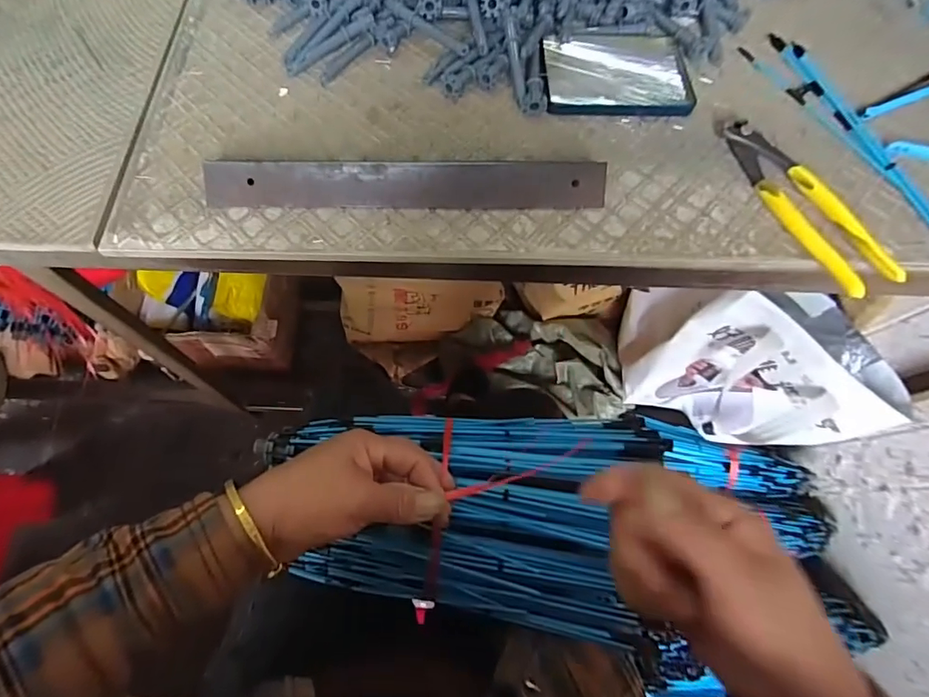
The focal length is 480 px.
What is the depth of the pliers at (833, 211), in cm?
37.5
